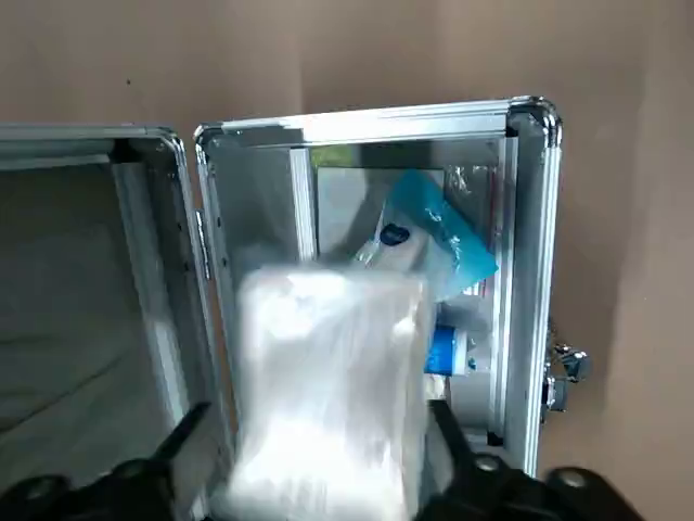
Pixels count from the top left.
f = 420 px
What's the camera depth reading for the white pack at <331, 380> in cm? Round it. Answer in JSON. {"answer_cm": 17}
